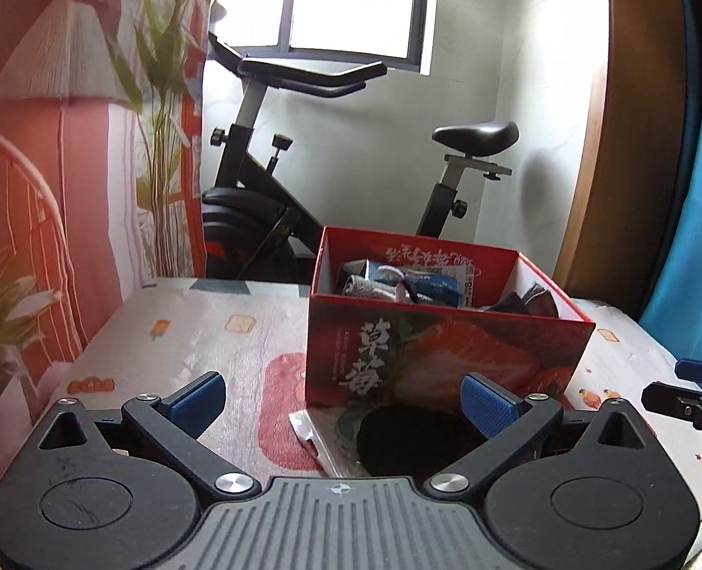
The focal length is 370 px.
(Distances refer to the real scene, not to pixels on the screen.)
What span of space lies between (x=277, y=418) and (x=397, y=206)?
3.405 ft

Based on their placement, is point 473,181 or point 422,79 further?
point 473,181

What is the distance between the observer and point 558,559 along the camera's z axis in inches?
1.36

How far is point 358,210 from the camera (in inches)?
50.02

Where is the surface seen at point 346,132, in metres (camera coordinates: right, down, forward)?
(-0.014, -0.513, 1.155)

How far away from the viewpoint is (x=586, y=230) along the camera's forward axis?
700mm

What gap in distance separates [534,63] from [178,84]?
3.199 ft

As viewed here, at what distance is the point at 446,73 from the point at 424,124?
0.209 m

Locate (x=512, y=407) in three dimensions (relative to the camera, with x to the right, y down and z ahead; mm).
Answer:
(48, 36, 96)

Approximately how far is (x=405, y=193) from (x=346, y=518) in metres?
1.270

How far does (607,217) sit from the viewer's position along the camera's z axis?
0.685 m

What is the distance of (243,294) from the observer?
0.574 meters

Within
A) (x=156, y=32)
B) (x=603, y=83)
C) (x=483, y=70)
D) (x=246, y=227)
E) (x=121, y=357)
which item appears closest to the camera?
(x=121, y=357)

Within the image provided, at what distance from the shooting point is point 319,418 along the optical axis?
1.148 feet

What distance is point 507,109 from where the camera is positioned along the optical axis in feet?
3.459

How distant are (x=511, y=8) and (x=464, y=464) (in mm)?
1435

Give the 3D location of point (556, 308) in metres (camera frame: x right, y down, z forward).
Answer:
(0.253, 0.028, 0.398)

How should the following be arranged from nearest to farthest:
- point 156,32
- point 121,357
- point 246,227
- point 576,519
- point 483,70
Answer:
1. point 576,519
2. point 121,357
3. point 156,32
4. point 246,227
5. point 483,70

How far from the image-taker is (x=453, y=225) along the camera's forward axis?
1.327 meters

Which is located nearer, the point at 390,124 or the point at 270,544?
the point at 270,544

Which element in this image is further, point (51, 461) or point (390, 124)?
point (390, 124)

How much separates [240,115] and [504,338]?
2.766 feet

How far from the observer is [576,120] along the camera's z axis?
0.699 meters
